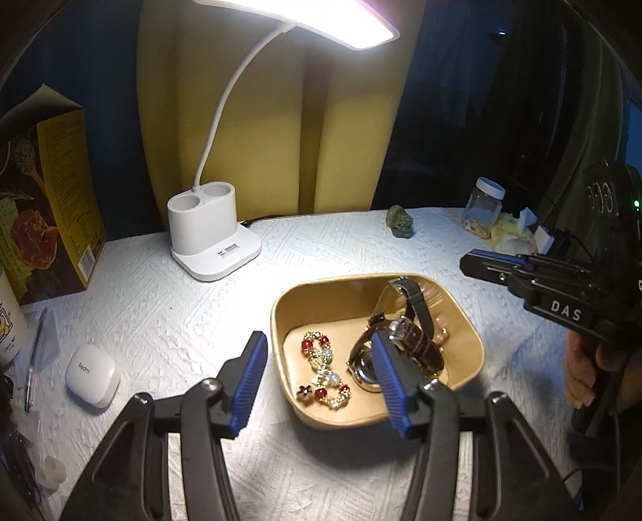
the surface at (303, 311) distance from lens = 0.212 m.
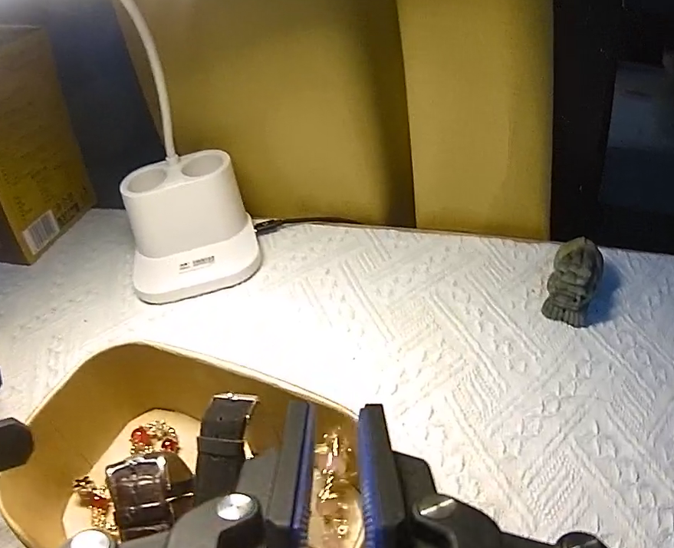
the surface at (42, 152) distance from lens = 0.394 m.
